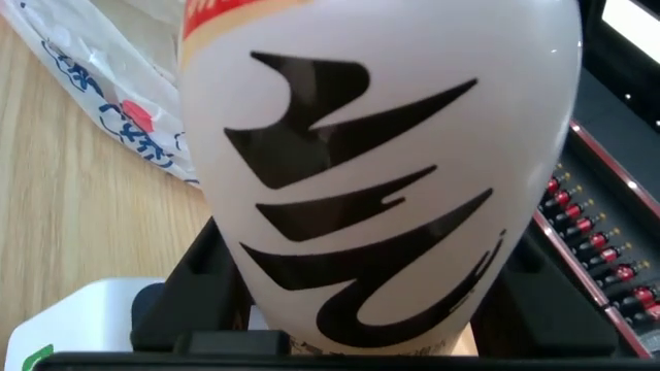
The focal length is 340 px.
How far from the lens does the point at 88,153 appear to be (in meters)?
0.199

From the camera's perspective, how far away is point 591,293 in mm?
1475

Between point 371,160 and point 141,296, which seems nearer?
point 371,160

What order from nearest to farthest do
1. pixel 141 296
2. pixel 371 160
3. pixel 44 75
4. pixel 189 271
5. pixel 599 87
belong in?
pixel 371 160 → pixel 189 271 → pixel 141 296 → pixel 44 75 → pixel 599 87

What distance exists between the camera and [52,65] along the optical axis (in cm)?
20.5

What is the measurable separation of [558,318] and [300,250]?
0.181 ft

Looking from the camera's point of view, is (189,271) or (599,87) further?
(599,87)

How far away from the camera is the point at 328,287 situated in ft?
0.216

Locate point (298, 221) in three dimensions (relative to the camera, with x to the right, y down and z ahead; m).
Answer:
(-0.006, 0.006, 0.059)

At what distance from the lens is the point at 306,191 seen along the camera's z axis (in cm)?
5.6

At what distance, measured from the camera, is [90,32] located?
0.201 metres

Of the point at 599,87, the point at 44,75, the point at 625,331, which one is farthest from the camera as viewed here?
the point at 599,87

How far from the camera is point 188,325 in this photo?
68 mm

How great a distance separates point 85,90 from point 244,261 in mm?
209

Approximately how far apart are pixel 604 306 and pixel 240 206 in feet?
6.210

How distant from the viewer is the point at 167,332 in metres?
0.067

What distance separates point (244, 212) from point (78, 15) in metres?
0.213

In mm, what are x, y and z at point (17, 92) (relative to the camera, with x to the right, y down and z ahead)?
(-172, -52, 184)

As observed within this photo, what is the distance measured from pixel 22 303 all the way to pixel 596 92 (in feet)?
7.589

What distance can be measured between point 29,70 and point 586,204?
1.962 m

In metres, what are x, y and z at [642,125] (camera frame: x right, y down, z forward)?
(1.534, -0.301, 1.652)

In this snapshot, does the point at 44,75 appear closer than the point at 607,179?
Yes

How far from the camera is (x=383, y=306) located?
68 mm
